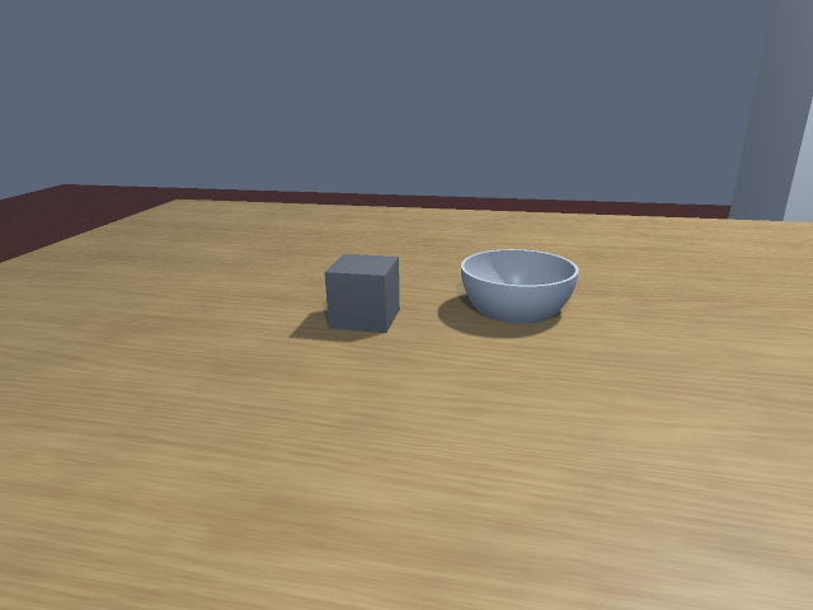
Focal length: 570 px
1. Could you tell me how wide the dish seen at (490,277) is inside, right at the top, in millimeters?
84
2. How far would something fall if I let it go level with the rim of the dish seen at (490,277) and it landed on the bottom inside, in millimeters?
31
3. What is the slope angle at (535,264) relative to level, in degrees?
78
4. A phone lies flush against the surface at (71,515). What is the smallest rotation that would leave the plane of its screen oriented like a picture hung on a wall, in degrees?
90
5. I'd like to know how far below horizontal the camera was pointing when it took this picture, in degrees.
22
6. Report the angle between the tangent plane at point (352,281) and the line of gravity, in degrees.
0
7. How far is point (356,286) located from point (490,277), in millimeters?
131
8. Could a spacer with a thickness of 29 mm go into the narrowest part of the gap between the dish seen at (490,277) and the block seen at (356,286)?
yes
